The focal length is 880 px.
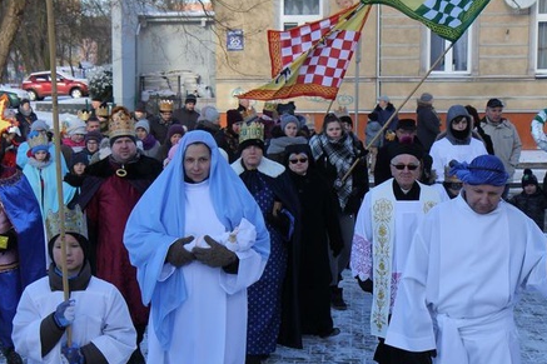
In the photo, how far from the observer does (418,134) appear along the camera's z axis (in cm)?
1492

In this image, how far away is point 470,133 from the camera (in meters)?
9.20

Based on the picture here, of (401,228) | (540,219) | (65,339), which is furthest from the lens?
(540,219)

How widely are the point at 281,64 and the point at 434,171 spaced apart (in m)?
2.19

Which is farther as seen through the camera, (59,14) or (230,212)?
(59,14)

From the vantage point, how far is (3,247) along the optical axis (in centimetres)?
642

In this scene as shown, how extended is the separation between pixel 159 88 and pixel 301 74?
19232 mm

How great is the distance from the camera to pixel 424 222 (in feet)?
15.2

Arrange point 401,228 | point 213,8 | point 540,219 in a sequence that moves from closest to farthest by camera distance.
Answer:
point 401,228 → point 540,219 → point 213,8

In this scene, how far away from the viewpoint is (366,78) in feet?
73.8

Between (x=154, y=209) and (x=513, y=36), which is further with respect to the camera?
(x=513, y=36)

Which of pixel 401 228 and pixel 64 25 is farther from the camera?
pixel 64 25

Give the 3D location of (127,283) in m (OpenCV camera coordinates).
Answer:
(-1.17, 0.81, 7.01)

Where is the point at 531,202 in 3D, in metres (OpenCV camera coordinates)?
(2.52, 0.20, 8.94)

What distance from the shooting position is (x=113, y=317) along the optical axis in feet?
14.0

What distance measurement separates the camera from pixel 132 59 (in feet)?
90.3

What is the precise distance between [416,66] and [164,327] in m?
18.4

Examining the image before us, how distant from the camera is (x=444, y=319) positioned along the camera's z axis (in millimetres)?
4553

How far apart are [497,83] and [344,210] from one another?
47.5 feet

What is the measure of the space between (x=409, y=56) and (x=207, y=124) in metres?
12.0

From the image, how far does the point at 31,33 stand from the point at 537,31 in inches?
591

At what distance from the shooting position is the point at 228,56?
70.8 ft

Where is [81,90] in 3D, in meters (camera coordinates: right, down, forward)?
(-8.62, -4.12, 39.25)
